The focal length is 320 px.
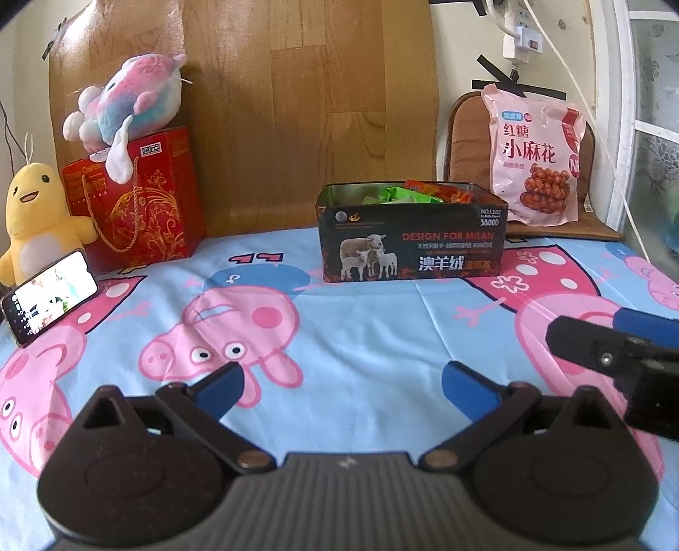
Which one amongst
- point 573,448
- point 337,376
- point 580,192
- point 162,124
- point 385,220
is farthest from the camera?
point 580,192

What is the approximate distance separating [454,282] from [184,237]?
369 mm

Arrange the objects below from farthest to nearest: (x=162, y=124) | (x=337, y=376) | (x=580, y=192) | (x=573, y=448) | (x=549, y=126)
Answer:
(x=580, y=192) > (x=549, y=126) > (x=162, y=124) > (x=337, y=376) > (x=573, y=448)

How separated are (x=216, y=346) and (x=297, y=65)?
0.416m

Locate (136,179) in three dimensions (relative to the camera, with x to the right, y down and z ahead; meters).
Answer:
(-0.289, -0.153, 0.342)

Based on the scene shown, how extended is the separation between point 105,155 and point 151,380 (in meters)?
0.331

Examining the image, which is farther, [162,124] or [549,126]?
[549,126]

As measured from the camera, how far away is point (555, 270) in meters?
0.329

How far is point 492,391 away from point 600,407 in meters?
0.039

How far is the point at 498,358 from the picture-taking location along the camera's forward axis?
0.221 metres

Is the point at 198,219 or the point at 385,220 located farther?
the point at 198,219

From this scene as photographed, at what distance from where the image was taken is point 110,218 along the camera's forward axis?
14.44 inches

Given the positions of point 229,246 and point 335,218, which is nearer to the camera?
point 335,218

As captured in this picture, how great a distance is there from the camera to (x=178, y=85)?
33.6cm

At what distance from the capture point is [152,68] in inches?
11.22

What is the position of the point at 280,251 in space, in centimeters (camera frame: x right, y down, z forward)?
(-8.8, -5.2, 41.0)

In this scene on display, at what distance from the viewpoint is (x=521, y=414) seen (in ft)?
0.236

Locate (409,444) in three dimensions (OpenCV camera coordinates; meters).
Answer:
(0.037, 0.091, 0.169)

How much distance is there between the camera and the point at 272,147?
460mm

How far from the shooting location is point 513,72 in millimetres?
404

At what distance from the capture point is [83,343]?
0.249 metres

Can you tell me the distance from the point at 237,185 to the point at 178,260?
0.533ft

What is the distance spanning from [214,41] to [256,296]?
416 millimetres
